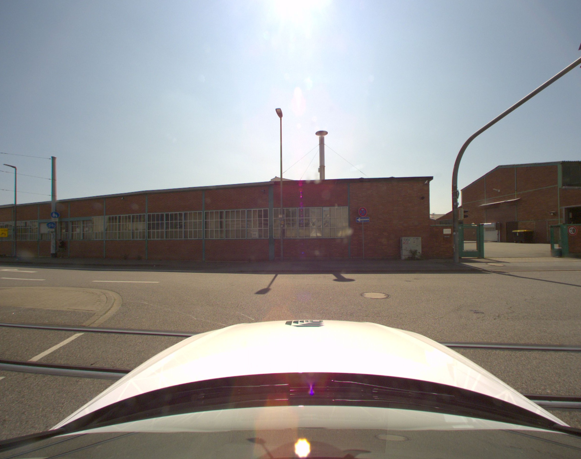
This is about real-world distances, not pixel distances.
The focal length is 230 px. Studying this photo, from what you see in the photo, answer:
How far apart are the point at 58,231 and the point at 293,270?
2472 centimetres

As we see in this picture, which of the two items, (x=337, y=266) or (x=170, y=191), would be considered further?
(x=170, y=191)

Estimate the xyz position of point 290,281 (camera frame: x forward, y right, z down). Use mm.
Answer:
(8515, 42, 1897)

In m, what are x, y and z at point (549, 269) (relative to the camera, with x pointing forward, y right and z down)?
(10.22, 12.20, 1.85)

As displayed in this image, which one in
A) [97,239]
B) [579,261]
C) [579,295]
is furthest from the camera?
[97,239]

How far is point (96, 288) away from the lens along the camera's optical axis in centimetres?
806

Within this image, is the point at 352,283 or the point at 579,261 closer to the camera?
the point at 352,283

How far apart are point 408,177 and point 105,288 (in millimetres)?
15662

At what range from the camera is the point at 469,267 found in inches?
420

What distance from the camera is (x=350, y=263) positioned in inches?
498

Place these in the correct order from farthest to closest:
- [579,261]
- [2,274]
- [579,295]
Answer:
[2,274], [579,261], [579,295]

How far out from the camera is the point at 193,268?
13.9m

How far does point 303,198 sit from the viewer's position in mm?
15111

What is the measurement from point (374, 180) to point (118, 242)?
66.6 ft

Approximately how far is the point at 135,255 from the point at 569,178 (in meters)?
37.6

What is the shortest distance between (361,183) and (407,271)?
6366 mm

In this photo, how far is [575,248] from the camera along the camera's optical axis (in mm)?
13380

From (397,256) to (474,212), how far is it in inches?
954

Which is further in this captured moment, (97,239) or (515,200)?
(515,200)

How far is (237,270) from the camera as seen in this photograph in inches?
477

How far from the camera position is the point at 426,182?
45.3 ft

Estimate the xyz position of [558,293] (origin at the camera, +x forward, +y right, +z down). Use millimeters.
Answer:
(5749, 7133, 1677)

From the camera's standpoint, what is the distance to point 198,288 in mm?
7684
